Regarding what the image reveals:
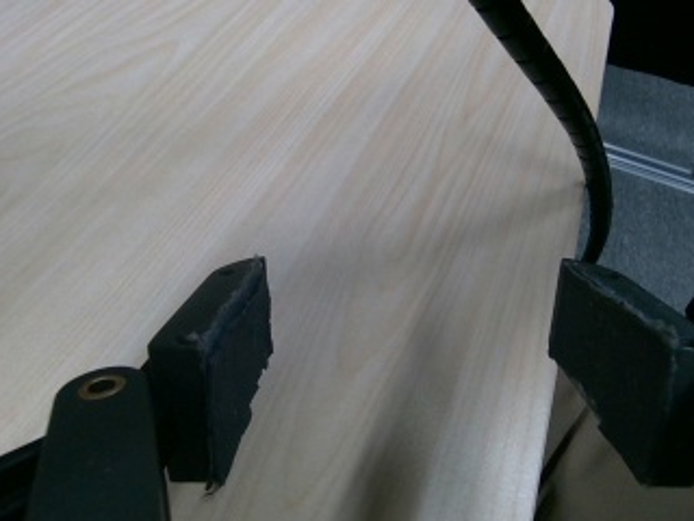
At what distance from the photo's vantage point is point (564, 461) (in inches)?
7.99

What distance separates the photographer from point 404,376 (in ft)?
0.54

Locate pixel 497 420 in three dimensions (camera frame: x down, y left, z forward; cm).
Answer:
(5.4, -5.1, 15.6)

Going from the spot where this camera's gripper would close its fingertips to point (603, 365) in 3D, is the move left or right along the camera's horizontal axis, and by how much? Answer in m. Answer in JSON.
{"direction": "right", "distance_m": 0.031}

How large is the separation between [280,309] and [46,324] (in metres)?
0.08

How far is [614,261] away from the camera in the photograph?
1.01 meters

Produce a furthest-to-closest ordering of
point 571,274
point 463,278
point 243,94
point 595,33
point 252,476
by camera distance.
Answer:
point 595,33 > point 243,94 > point 463,278 > point 252,476 > point 571,274

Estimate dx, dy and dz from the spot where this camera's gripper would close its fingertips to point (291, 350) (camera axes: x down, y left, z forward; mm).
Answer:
(24, 35, 55)

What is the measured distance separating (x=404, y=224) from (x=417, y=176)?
30 mm

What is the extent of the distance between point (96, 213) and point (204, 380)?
0.515 feet

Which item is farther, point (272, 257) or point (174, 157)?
point (174, 157)

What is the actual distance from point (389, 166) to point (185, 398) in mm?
172

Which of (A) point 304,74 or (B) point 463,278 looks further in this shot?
(A) point 304,74

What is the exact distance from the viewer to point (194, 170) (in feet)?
0.71

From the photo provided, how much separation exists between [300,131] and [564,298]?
17.1 cm

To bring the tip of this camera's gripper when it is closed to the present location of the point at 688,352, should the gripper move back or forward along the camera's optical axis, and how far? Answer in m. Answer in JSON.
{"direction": "back", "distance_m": 0.048}

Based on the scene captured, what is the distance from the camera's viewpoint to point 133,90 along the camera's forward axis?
0.25 meters

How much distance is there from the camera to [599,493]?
0.19 metres

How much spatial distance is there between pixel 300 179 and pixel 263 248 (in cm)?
4.2

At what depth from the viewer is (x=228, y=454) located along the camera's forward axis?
3.09 inches

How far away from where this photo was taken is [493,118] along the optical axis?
24.9cm

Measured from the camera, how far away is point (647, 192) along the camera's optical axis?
113.5cm

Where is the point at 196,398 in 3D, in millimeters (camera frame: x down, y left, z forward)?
(20, 22, 71)

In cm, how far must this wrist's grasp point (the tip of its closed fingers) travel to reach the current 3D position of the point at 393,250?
8.3

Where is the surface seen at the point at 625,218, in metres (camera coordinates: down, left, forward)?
(-0.101, -0.667, 1.087)

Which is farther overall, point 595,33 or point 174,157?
point 595,33

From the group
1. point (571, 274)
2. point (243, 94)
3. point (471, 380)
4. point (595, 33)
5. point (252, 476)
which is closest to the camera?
point (571, 274)
